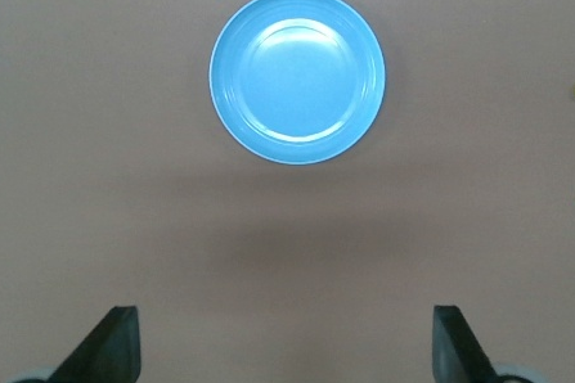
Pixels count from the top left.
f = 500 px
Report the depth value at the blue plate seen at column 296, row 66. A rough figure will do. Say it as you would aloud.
fifty-seven centimetres
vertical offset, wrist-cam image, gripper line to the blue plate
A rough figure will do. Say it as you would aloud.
ten centimetres up
